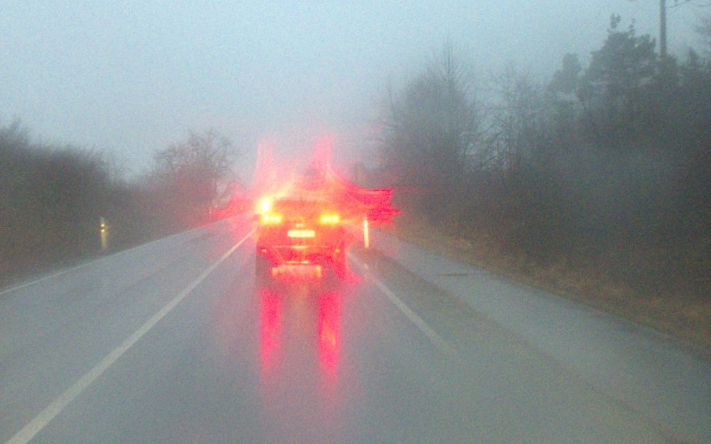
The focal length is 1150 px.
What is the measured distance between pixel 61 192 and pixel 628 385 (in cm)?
4138

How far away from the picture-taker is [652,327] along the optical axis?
54.1 ft

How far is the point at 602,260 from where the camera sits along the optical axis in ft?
79.1

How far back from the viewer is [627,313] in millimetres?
17855

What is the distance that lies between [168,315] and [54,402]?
7.02 metres

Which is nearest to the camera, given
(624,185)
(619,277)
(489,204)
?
(619,277)

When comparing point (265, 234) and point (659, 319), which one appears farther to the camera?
point (265, 234)

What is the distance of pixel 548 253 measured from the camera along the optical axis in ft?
91.9

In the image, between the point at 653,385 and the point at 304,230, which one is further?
the point at 304,230

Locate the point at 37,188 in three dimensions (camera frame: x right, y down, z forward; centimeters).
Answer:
(-1360, -136, 4899)

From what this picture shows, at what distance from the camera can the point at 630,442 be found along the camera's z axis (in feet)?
26.1

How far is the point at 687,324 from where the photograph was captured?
1593cm

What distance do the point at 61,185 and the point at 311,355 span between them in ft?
99.1

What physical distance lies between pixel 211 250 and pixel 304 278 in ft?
5.91

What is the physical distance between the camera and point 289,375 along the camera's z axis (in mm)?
21309

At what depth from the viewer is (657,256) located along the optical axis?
20840 mm

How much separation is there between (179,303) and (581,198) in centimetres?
3874

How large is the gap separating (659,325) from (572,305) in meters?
5.37

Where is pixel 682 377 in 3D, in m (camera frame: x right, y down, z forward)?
(3.21, 1.46, 11.47)

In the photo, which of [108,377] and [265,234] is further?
[265,234]

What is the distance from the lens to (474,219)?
4661 cm

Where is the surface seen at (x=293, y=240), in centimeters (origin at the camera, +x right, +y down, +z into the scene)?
(-116, 33, 2138)

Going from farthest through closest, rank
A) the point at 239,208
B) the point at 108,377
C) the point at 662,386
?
the point at 239,208
the point at 662,386
the point at 108,377
